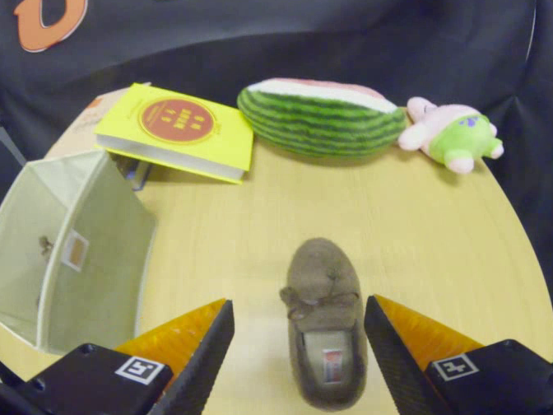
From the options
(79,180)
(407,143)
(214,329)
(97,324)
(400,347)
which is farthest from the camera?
(407,143)

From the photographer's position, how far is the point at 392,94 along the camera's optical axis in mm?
594

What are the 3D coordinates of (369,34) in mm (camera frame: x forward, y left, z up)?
(467, -213, 467)

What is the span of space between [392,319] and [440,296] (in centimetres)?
23.8

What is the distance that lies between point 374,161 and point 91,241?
19.06 inches

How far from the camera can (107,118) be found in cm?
35.3

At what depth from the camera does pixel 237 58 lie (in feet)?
1.73

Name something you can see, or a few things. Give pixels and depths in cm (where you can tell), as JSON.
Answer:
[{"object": "wooden table", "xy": [420, 226], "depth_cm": 36.7}, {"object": "yellow book", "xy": [177, 130], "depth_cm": 40.4}, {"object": "pale fabric storage box", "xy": [71, 251]}, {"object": "brown fuzzy shoe", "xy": [325, 317], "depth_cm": 22.0}, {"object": "watermelon-shaped plush", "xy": [321, 118], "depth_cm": 37.5}]

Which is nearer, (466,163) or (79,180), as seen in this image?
(79,180)

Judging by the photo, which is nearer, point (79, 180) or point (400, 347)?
point (400, 347)

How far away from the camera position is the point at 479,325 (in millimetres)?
237

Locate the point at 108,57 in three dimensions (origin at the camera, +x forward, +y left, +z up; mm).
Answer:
(473, 458, 441)

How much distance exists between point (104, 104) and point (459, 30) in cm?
92.3

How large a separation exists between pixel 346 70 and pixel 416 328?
0.65 m

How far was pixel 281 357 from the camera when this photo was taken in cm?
25.2

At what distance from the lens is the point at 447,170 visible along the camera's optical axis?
1.481 ft

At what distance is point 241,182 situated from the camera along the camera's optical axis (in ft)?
1.48

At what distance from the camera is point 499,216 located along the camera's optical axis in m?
0.36
